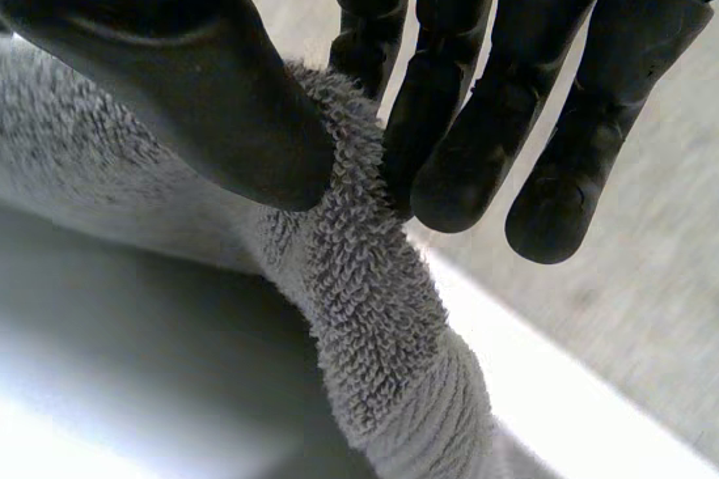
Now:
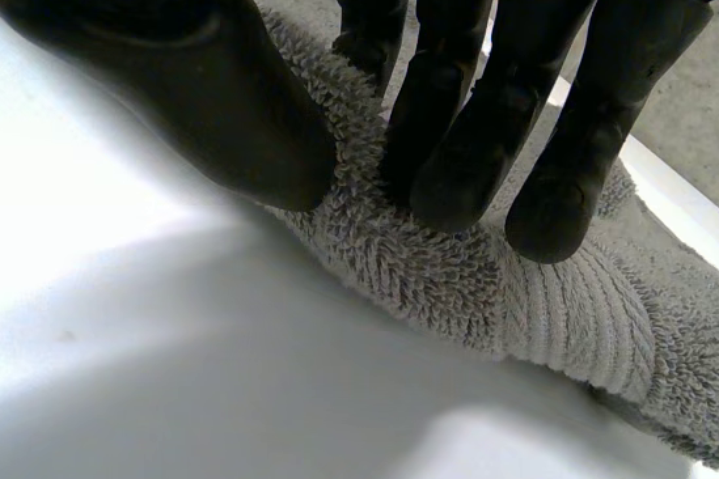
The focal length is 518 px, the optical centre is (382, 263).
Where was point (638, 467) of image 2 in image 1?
out of view
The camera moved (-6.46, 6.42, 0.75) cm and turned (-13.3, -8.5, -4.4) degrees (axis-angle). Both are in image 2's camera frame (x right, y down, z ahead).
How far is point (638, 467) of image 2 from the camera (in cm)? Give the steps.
Match in image 1: out of view, so can't triangulate
Depth by eye ≈ 16.8 cm
